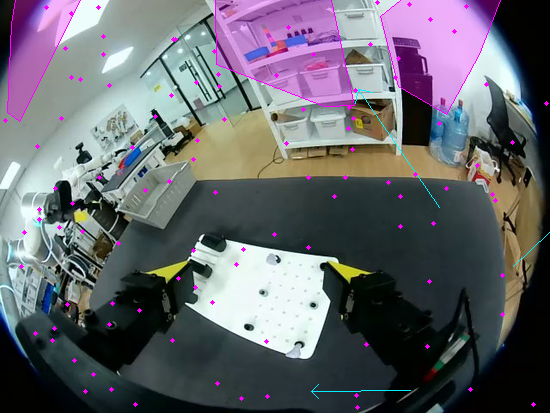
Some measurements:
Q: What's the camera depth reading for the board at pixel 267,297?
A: 251 mm
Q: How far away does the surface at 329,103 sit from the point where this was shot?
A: 1433 mm
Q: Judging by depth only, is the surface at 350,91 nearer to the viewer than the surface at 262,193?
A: No
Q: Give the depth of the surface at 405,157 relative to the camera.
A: 1218 mm
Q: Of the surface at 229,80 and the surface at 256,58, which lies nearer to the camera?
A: The surface at 256,58
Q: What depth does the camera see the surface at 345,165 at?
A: 1456 mm
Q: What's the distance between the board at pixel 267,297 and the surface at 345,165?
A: 1464 mm
